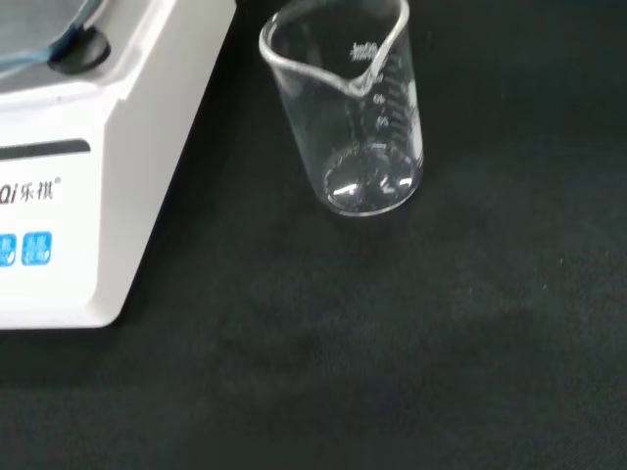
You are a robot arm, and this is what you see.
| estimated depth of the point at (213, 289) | 24.4 cm |
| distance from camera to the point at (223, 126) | 31.1 cm |
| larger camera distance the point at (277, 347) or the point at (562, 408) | The point at (277, 347) |
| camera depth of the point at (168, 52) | 28.5 cm |
